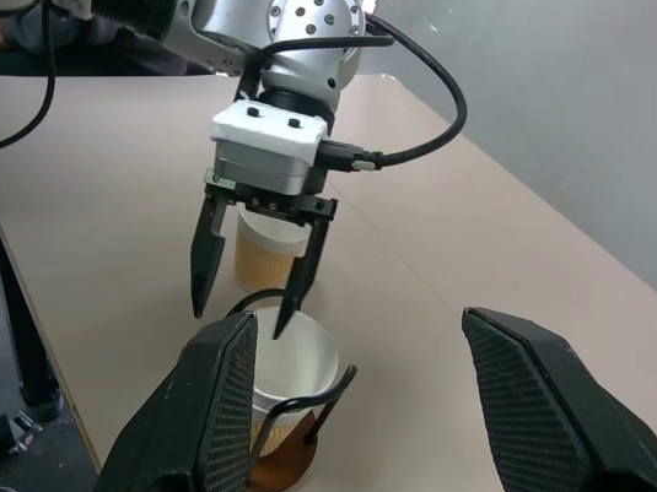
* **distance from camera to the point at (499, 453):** 8.8 cm.
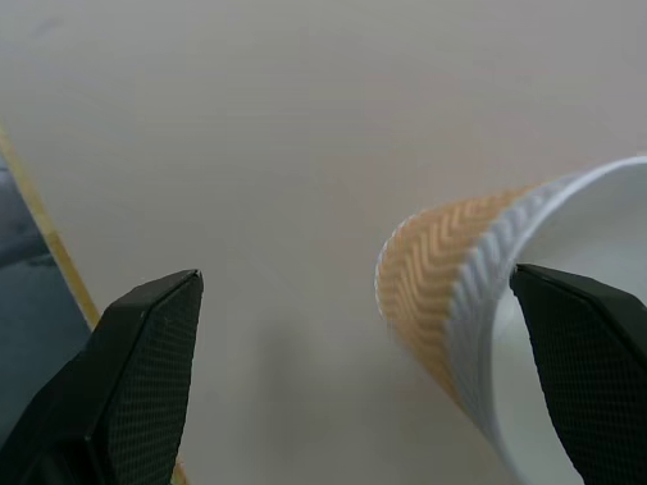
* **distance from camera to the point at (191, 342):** 9.7 cm.
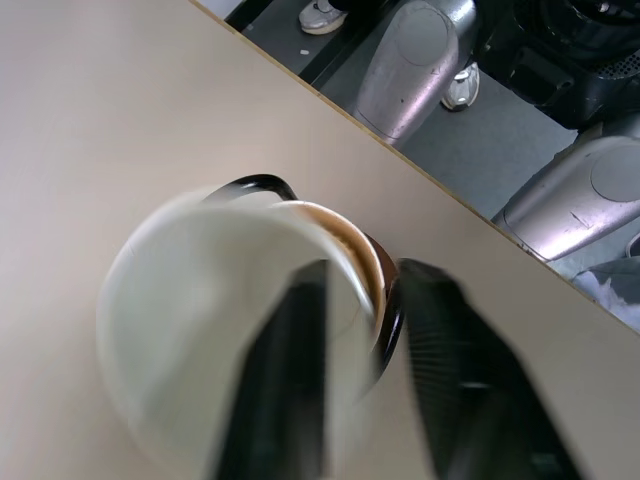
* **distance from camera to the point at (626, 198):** 36.5 cm.
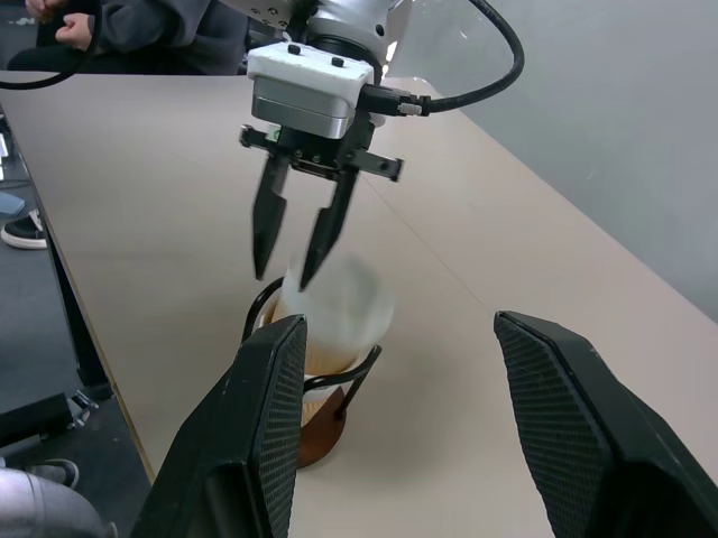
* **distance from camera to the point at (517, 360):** 9.2 cm.
